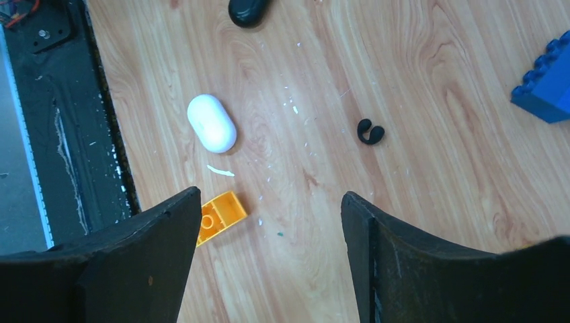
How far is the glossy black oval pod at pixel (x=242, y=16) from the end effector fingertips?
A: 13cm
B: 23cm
B
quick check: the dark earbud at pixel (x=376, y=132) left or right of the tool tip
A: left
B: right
B
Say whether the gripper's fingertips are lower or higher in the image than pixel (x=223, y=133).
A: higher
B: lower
B
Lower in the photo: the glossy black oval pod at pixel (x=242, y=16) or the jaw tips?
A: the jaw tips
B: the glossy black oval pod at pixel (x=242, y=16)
A
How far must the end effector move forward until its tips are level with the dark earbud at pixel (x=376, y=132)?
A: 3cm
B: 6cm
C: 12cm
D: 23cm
C
